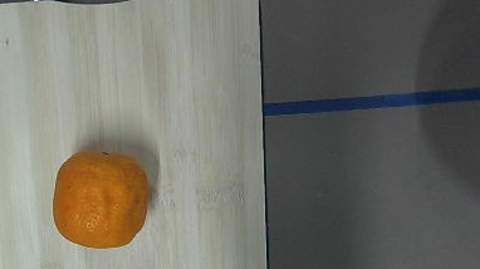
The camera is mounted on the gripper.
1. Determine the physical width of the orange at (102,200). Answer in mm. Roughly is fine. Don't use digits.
Seventy millimetres.
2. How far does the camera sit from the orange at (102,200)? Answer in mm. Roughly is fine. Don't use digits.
Four hundred eleven millimetres.
